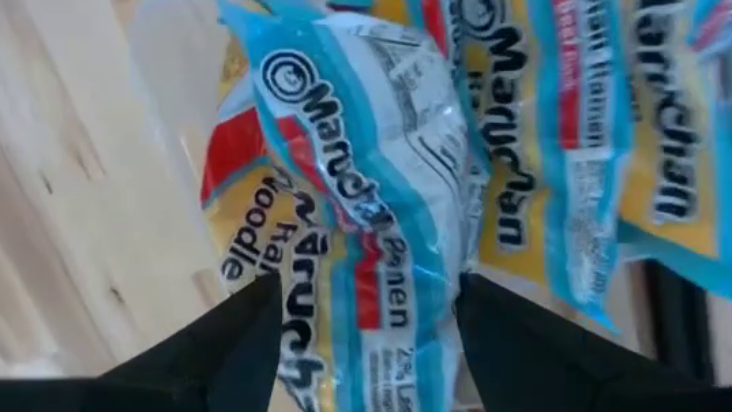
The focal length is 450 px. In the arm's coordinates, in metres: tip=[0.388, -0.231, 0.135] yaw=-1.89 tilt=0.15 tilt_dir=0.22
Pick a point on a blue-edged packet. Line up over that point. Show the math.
Blue-edged packet: at (360, 202)
Going straight down, the gripper lands at: (376, 293)
Offset right in the image ≈ -0.004 m
Offset up in the image ≈ 0.023 m
Image right, in the arm's axes = (cos(yaw), sin(yaw)) = (cos(-1.89), sin(-1.89)) = (-0.314, -0.949)
Image up, in the arm's axes = (-sin(yaw), cos(yaw)) = (0.949, -0.314)
Move = offset right × image right + offset up × image up = -0.004 × (-0.314, -0.949) + 0.023 × (0.949, -0.314) = (0.023, -0.003) m
Goal = tip + move = (0.388, -0.231) + (0.023, -0.003) = (0.411, -0.234) m
Distance to move = √(0.023² + (-0.003)²) = 0.023 m
Lined up to begin with (within 0.02 m)? 0.023 ≥ 0.02, so no
